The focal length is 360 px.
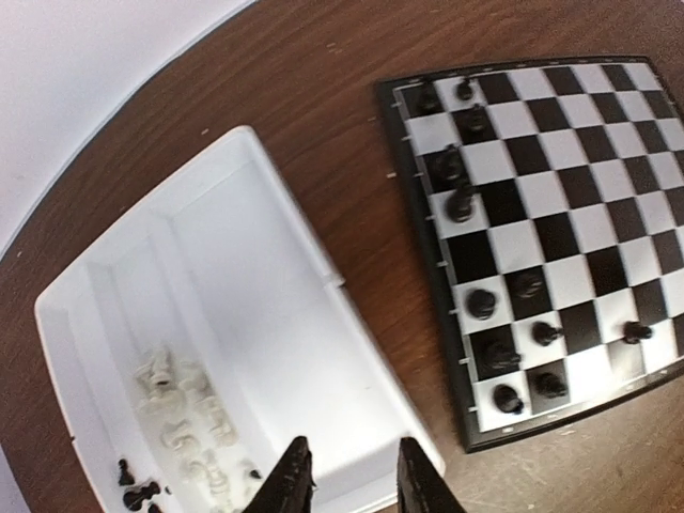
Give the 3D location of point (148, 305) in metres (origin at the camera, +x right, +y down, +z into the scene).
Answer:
(-0.172, 0.032, 0.270)

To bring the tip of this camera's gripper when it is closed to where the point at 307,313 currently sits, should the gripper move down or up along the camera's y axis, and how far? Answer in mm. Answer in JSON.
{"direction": "up", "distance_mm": 21}

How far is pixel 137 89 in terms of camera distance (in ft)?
1.107

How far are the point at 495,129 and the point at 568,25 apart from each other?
189 millimetres

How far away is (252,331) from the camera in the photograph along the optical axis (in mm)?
251

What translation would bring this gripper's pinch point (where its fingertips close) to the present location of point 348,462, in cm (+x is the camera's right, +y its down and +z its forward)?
(-0.3, 8.1, 12.9)

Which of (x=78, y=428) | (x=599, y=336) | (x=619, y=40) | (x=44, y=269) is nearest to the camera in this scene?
(x=599, y=336)

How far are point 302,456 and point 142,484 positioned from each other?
0.275 metres

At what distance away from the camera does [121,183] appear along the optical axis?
30.8 cm

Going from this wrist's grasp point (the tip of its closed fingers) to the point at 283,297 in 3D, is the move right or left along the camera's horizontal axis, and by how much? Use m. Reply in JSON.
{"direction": "left", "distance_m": 0.049}

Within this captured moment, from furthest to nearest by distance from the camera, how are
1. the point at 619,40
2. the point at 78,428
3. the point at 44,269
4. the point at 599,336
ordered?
the point at 44,269 > the point at 619,40 > the point at 78,428 > the point at 599,336

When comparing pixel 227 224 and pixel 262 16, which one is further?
pixel 262 16

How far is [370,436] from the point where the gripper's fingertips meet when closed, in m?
0.145

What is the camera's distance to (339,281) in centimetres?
24.8

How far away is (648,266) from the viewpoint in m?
0.199

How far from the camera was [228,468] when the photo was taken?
232 millimetres

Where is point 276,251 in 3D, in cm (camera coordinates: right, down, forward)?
(-5.5, -1.1, 26.0)

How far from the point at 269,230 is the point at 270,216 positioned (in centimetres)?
1.1

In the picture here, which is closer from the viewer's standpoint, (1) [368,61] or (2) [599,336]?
(2) [599,336]

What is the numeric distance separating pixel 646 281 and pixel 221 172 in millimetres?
334

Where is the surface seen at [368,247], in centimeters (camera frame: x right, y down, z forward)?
(1.2, -1.4, 25.3)

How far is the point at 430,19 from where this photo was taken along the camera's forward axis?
0.287 metres

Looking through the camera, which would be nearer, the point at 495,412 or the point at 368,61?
the point at 495,412

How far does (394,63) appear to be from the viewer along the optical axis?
28.2 centimetres

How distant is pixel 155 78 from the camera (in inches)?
13.12

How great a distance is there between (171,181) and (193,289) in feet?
0.282

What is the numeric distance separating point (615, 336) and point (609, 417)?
0.206ft
